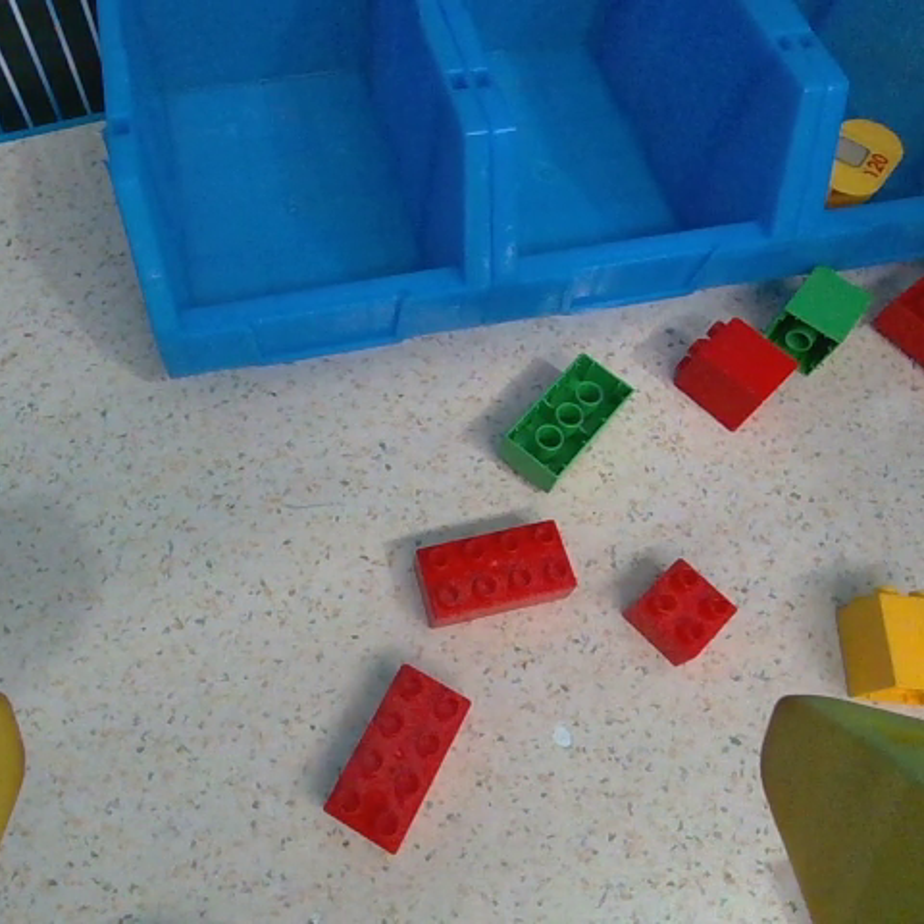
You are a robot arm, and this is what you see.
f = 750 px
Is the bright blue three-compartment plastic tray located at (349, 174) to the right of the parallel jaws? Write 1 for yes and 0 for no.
0
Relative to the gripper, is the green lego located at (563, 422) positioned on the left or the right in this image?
right
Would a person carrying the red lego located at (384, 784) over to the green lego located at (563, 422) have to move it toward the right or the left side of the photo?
right
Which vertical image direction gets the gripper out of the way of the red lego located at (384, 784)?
up
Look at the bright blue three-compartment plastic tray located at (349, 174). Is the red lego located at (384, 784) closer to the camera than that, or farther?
closer
